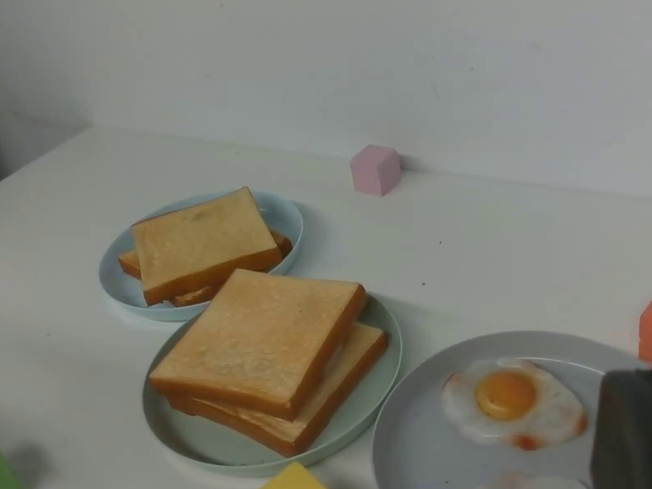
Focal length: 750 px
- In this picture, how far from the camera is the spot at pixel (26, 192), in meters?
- 0.876 m.
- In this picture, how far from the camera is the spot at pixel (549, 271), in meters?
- 0.581 m.
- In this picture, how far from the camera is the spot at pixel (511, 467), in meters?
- 0.436 m.
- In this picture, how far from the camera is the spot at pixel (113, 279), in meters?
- 0.675 m.
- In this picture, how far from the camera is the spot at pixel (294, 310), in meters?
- 0.526 m.
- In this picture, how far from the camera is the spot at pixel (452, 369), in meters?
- 0.502 m.
